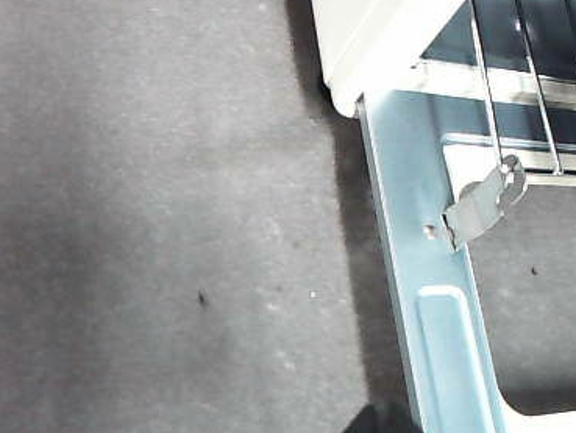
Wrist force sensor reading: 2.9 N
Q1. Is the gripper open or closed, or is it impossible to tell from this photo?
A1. Impossible to tell

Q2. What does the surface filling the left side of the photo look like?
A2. Plain grey with small specks

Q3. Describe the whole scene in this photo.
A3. A pale metal appliance that looks like a toaster oven with its door open is on the right, with a wire rack and a small metal hook visible. Most of the left side is a flat grey surface with a few specks and marks. A small dark shape shows at the bottom edge.

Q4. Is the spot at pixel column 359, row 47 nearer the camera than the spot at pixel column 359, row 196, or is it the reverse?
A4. The spot at pixel column 359, row 47

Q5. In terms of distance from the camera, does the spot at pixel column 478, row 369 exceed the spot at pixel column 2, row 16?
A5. No

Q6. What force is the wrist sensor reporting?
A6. 2.9 N

